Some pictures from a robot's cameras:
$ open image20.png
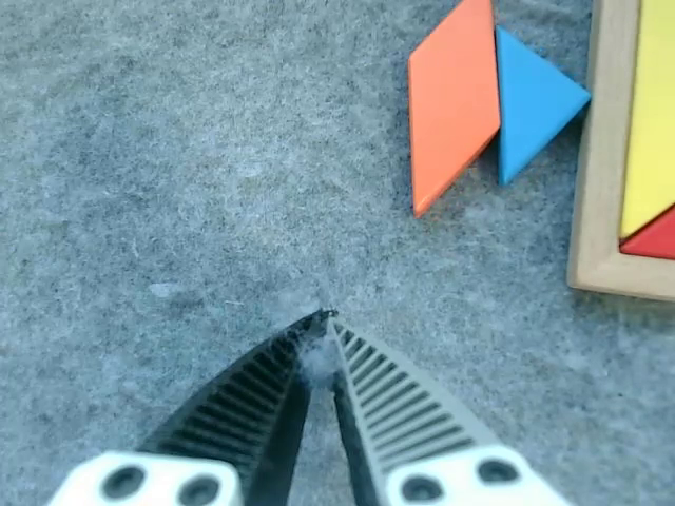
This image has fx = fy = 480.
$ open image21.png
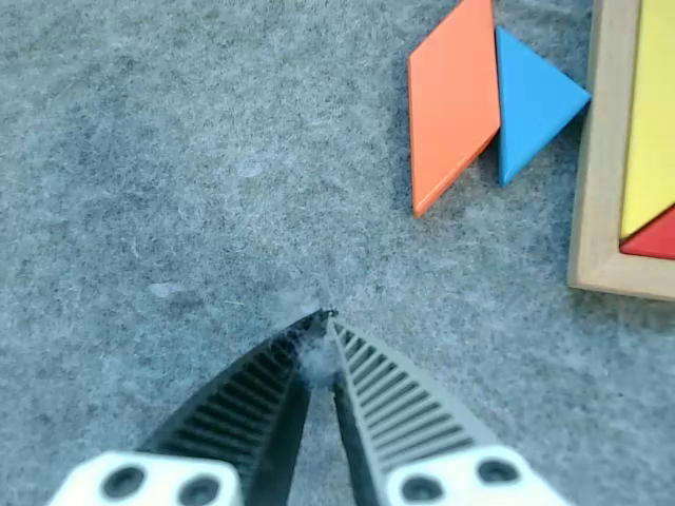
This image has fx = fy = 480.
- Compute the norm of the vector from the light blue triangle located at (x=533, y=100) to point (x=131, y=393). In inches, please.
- 6 inches.
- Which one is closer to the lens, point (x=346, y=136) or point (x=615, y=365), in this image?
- Point (x=615, y=365).
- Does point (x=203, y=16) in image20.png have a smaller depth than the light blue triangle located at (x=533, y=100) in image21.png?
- No.
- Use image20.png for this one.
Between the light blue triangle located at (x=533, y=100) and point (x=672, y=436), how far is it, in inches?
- 4 inches.
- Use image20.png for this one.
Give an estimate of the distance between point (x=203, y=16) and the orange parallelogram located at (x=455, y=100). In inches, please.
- 4 inches.
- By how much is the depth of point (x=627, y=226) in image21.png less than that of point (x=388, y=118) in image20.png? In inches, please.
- 1 inch.
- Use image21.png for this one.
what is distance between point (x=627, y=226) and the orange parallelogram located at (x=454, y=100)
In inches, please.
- 2 inches.
